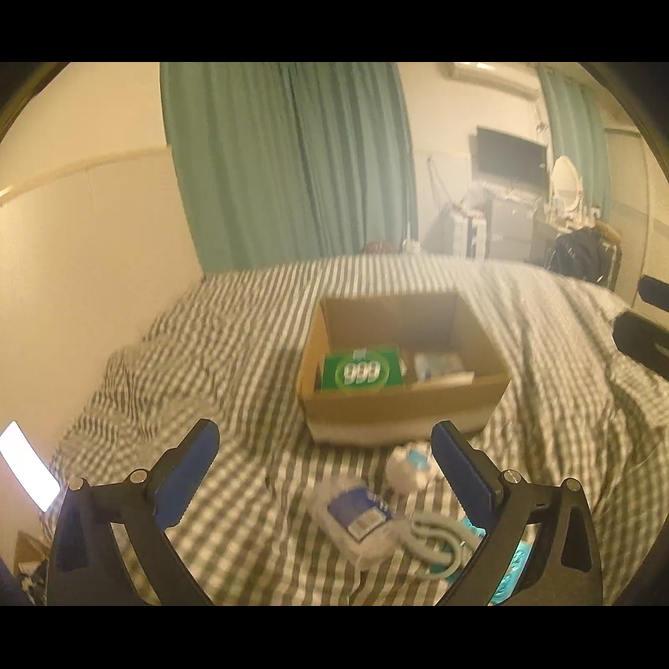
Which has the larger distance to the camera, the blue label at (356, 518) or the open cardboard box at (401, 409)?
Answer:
The open cardboard box is deeper.
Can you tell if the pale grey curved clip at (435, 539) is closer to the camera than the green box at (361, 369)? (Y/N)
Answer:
Y.
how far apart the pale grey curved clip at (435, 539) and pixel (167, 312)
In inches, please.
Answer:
Straight line: 28 in.
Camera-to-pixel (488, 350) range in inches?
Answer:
It's about 10 in away.
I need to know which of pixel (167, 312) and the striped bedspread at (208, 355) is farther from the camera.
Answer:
Pixel (167, 312).
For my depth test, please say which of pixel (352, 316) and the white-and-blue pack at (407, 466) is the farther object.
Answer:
The more distant is pixel (352, 316).
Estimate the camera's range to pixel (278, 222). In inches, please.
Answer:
That's 58 in.
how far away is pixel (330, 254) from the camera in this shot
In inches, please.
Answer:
93 in or so.
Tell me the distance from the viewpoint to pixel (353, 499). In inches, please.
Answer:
Close to 8 in.
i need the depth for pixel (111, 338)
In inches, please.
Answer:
18 in or so.
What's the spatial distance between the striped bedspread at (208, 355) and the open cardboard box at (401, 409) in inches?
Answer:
Somewhere around 15 in.
